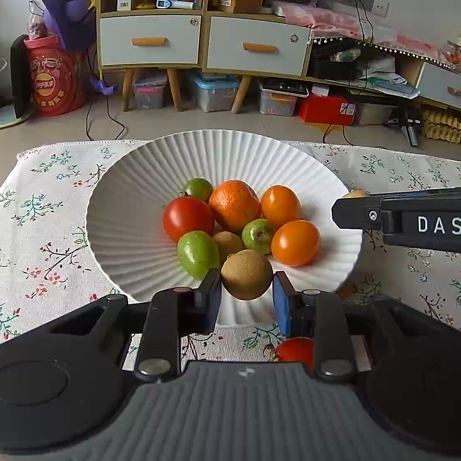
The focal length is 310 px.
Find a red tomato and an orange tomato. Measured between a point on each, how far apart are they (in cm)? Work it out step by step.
Red tomato: at (185, 215), depth ≈ 21.6 cm
Orange tomato: at (295, 243), depth ≈ 19.8 cm
Offset across the image ≈ 7.7 cm
Depth offset = 21.6 − 19.8 = 1.8 cm
Distance = √(offset across the image² + depth offset²) = √(7.7² + 1.8²) = 7.9 cm
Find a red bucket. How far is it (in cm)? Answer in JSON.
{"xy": [58, 92], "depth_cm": 99.7}
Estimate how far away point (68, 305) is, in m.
0.187
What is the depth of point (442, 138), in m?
1.336
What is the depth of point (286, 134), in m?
1.111
